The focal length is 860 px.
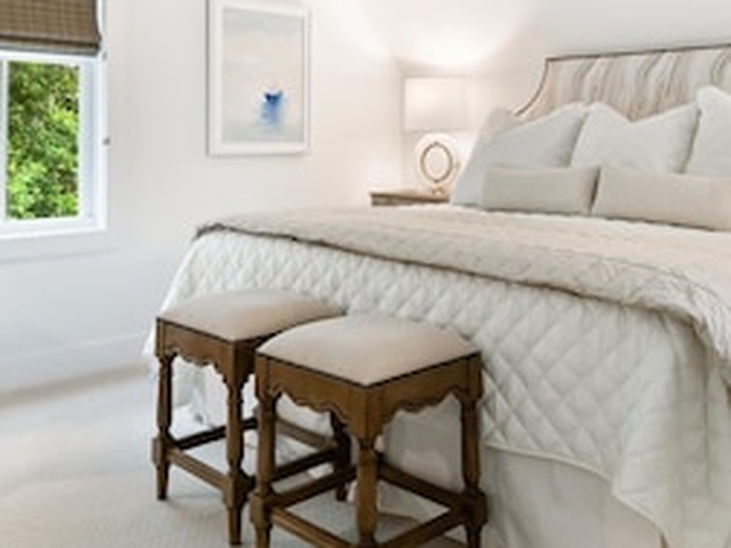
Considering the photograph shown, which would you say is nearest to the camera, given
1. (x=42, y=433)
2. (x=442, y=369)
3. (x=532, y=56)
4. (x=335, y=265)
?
(x=442, y=369)

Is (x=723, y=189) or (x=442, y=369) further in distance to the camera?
(x=723, y=189)

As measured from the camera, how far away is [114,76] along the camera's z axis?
3.93 meters

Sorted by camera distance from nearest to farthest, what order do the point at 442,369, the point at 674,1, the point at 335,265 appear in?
1. the point at 442,369
2. the point at 335,265
3. the point at 674,1

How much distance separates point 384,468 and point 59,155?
7.75 feet

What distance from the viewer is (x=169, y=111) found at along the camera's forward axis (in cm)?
419

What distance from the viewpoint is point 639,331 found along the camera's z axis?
6.41ft

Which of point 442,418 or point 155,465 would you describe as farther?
point 155,465

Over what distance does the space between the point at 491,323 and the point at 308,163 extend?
2.87m

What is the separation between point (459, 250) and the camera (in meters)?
2.40

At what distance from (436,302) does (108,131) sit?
7.29ft

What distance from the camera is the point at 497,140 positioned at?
3965 mm

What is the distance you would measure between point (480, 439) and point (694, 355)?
60 centimetres

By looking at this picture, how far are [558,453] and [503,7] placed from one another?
3.10 meters

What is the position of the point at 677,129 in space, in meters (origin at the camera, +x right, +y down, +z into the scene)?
(1.28, -0.61, 3.49)

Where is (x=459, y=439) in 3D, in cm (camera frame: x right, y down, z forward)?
(25, 42, 238)

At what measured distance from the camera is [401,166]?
215 inches

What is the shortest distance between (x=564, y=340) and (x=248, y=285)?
1.25 metres

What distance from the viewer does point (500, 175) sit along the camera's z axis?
3.61 metres

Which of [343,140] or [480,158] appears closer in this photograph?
[480,158]

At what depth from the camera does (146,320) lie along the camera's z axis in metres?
4.24

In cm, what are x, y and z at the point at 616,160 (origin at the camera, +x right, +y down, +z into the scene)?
(105, -48, 356)

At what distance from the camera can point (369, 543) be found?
6.72 ft
